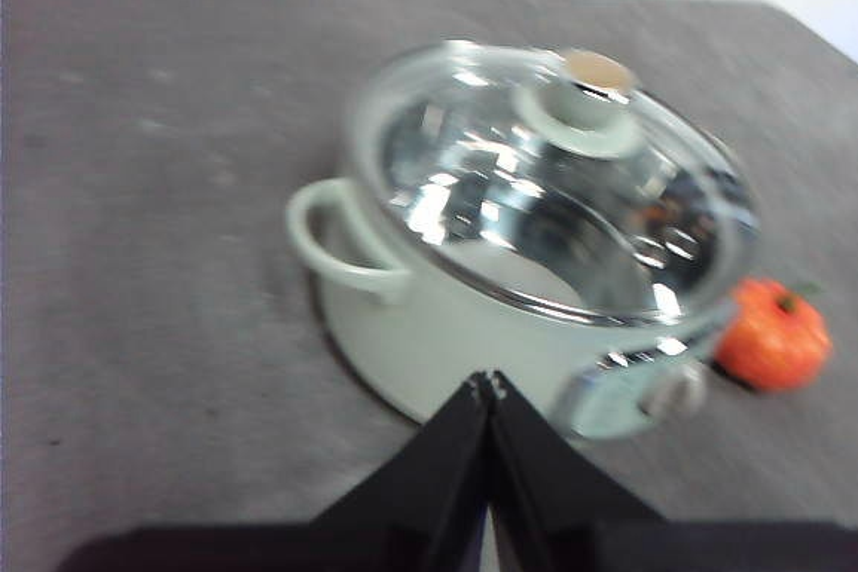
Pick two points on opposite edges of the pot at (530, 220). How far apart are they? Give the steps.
Actual span ≈ 24.8 cm
Opposite edges: (287, 212), (749, 262)
Span in pixels = √((749 − 287)² + (262 − 212)²) = 465 px
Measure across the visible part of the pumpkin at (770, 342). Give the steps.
Actual span ≈ 7.5 cm
Opposite edges: (749, 383), (798, 293)
Span in pixels = √((798 − 749)² + (383 − 293)²) = 102 px
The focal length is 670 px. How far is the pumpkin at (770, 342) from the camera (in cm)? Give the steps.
Depth = focal length × actual span / span in pixels = 670 × 7.5 / 102 = 49.3 cm
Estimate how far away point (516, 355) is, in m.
0.315
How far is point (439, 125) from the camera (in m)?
0.435
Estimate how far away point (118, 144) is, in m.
0.499
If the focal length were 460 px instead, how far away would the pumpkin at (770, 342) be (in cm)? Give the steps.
Depth = focal length × actual span / span in pixels = 460 × 7.5 / 102 = 33.8 cm
